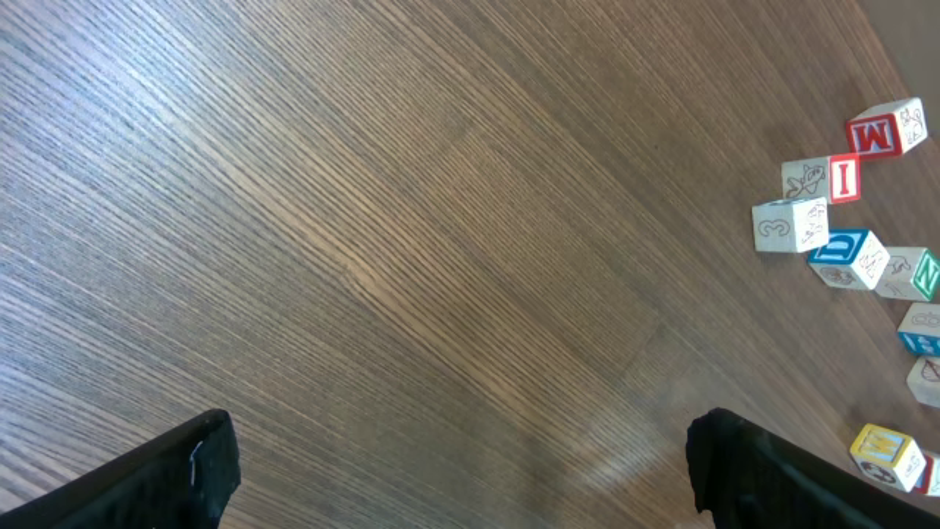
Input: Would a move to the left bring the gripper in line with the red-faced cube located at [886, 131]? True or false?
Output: false
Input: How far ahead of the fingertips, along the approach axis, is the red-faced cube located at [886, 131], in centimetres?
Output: 26.1 cm
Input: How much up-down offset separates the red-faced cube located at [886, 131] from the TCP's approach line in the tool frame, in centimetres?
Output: up by 1.3 cm
